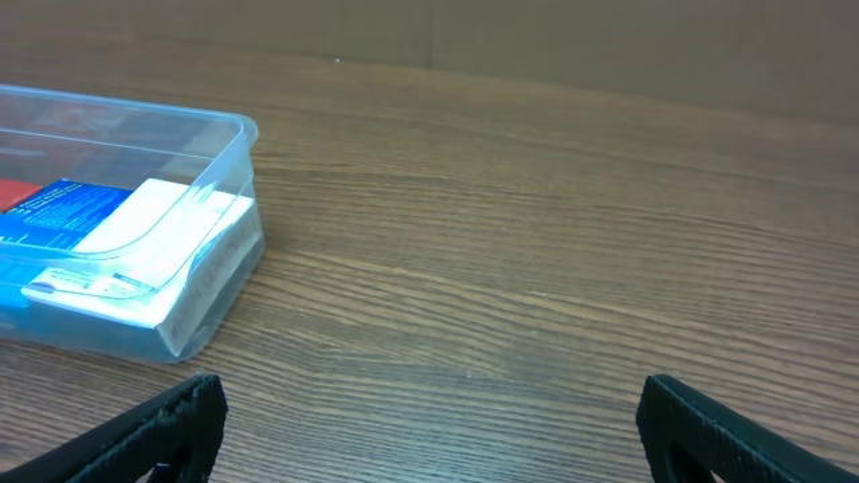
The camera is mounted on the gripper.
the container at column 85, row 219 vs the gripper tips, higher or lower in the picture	higher
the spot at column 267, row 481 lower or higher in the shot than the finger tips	lower
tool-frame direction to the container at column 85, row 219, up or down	down
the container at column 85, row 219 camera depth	285 mm
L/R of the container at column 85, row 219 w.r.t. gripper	left
